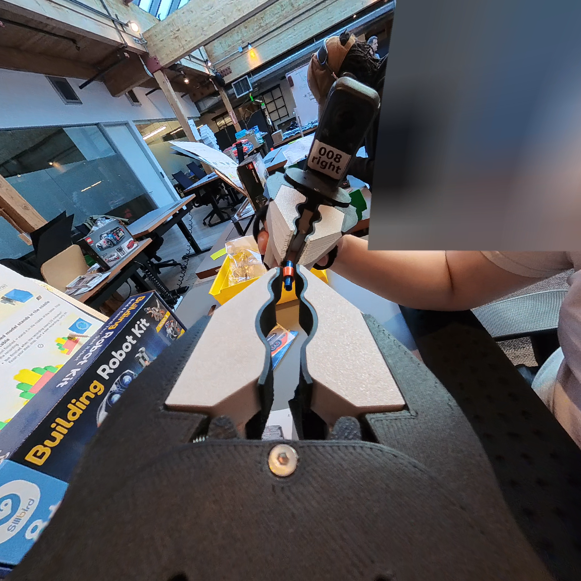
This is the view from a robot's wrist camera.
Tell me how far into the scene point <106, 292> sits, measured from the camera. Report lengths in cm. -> I'd say 177.9 centimetres.
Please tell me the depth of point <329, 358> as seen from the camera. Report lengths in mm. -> Approximately 77 millimetres.
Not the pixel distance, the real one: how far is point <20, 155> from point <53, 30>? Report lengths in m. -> Estimated: 2.047 metres.
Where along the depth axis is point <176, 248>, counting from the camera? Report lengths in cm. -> It's about 434.8 centimetres away.
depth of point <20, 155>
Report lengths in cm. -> Somewhere near 363.6 centimetres.
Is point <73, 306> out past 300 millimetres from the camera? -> Yes.
